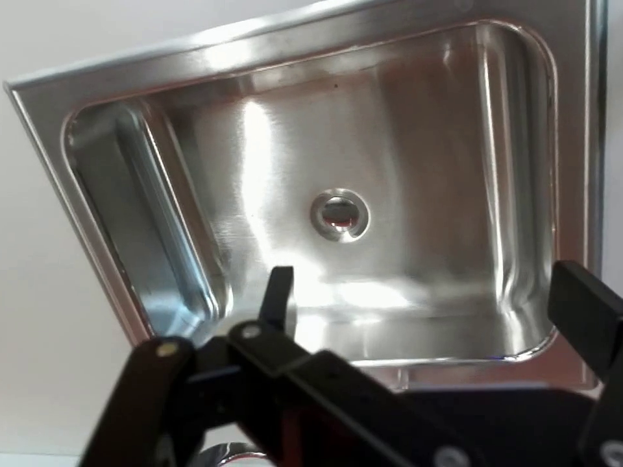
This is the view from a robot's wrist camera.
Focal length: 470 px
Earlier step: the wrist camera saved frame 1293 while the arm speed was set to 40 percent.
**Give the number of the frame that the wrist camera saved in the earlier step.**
Frame 1293

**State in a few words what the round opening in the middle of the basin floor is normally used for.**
Draining water away

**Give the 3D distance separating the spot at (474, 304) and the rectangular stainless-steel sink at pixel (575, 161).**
0.217 m

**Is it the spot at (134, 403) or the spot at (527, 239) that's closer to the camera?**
the spot at (134, 403)

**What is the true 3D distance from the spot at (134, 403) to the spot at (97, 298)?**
0.489 m

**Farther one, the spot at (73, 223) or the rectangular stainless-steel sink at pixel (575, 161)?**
the spot at (73, 223)

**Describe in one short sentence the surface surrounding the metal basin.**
The metal basin is set in a plain white surface.

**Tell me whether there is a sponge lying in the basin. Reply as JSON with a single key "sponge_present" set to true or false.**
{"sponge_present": false}

